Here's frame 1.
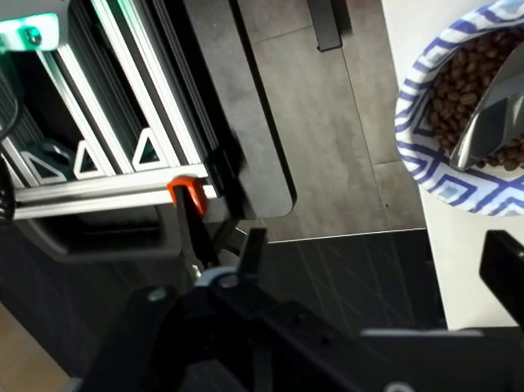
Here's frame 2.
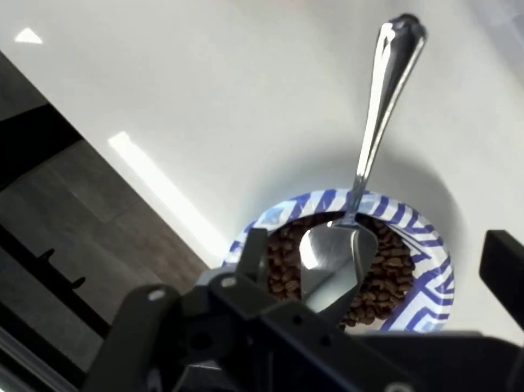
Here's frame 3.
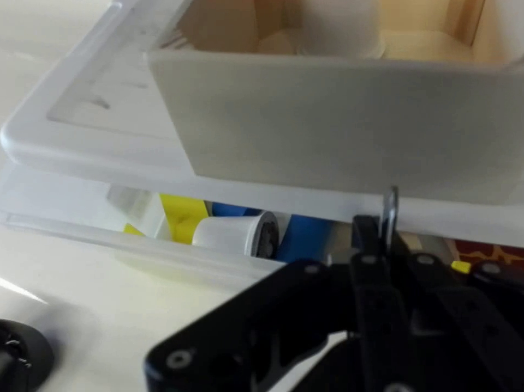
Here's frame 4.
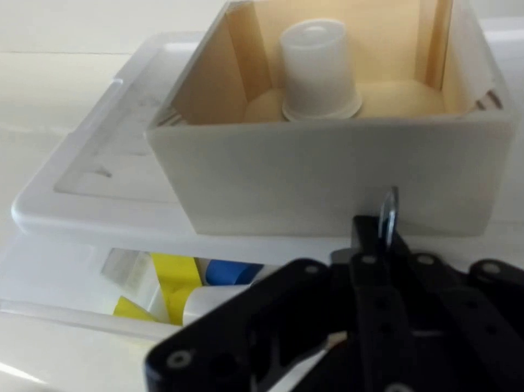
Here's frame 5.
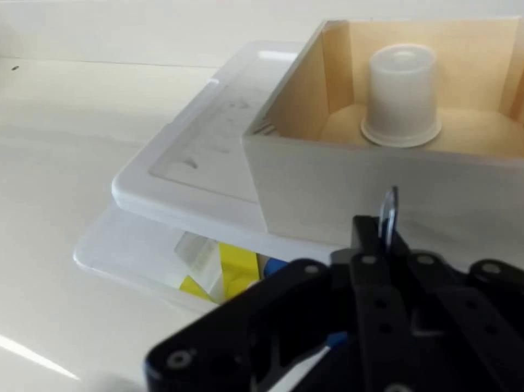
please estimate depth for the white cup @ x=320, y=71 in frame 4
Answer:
It's roughly 0.219 m from the lens.
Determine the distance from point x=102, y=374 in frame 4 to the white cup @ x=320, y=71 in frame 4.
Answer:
0.258 m or so.
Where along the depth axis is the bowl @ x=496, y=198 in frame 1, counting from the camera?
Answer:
0.283 m or so.
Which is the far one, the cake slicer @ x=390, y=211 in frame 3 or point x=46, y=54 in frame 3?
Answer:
Point x=46, y=54 in frame 3, I'd say.
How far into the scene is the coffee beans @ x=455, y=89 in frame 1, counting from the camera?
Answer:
Its depth is about 0.275 m.
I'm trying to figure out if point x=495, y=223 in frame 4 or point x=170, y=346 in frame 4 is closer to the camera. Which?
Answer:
Point x=170, y=346 in frame 4 is nearer.
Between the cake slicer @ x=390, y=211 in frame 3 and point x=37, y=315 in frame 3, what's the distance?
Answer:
Roughly 0.269 m.
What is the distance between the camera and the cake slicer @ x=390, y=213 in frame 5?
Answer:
The camera is 0.145 m from the cake slicer @ x=390, y=213 in frame 5.
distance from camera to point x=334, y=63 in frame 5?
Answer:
I'd say 0.260 m.
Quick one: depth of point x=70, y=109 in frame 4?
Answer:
Close to 0.540 m.
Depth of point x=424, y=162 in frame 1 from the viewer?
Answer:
Estimated at 0.292 m.
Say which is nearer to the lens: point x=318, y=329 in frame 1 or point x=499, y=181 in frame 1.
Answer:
The closer one is point x=318, y=329 in frame 1.
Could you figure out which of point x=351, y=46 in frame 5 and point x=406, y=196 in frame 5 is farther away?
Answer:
I'd go with point x=351, y=46 in frame 5.
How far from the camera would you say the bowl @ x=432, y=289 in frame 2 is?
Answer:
Its depth is about 0.250 m.
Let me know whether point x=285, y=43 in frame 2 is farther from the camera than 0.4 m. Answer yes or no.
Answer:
No
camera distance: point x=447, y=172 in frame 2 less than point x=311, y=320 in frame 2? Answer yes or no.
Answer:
No
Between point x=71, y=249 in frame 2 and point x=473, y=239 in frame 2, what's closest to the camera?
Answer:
Point x=473, y=239 in frame 2 is closest.
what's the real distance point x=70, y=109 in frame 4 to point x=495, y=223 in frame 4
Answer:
Just about 0.522 m.
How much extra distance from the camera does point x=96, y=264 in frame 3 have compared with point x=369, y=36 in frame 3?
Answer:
by 0.090 m
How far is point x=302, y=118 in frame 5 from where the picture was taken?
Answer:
Maybe 0.230 m.
